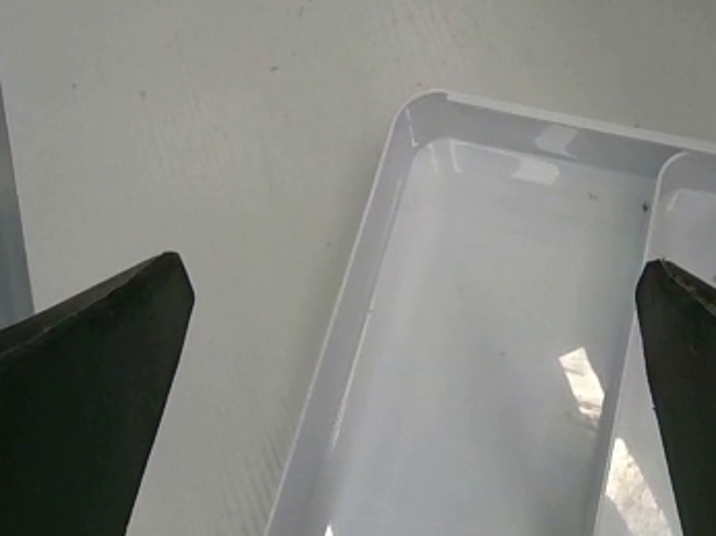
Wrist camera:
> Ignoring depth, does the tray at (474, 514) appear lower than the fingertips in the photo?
yes
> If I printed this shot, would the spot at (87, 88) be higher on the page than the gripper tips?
yes
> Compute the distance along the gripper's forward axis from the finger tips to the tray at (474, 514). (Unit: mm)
17 millimeters
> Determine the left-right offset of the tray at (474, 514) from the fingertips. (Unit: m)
0.017 meters right
